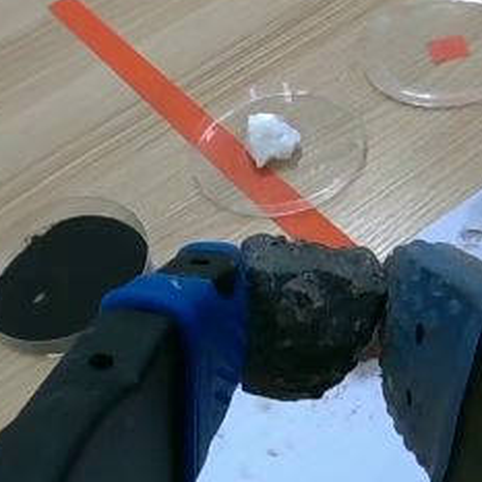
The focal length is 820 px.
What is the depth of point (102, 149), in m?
0.453
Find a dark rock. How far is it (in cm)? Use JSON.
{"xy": [319, 296], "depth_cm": 14.2}
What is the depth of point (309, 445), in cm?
32.3
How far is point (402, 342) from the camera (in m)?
0.141
